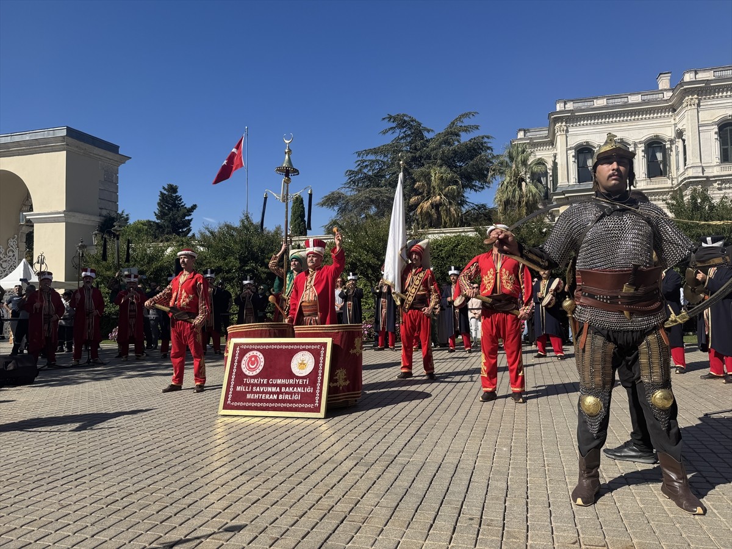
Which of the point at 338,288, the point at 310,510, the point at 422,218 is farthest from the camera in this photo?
the point at 422,218

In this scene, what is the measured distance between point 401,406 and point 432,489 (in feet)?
10.4

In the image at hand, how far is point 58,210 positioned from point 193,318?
1854 centimetres

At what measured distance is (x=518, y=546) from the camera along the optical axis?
9.62 feet

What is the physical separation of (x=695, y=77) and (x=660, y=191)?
880cm

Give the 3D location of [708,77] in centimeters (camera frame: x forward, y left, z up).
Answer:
(4284, -2613, 1505)

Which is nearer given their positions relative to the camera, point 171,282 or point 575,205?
point 575,205

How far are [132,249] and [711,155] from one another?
41.6 m

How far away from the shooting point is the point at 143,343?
14.8 metres

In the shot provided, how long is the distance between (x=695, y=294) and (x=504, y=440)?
2159 mm

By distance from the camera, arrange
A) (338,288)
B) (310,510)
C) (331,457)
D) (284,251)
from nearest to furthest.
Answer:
(310,510) < (331,457) < (284,251) < (338,288)

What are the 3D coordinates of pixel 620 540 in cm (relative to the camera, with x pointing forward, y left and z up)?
(297, -135, -140)

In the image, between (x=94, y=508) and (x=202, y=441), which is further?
(x=202, y=441)

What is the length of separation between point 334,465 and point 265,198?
9.24 meters

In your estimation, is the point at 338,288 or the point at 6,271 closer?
the point at 338,288

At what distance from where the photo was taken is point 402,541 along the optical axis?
301 cm

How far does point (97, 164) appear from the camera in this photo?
2523cm

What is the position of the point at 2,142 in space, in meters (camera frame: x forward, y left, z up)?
(24.39, 15.80, 5.74)

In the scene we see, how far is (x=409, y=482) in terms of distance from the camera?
4.02m

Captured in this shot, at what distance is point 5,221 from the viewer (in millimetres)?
26734

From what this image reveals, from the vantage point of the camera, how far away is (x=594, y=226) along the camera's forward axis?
379 centimetres

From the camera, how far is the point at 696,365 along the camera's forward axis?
34.4 feet

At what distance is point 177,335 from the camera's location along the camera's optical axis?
27.9 ft
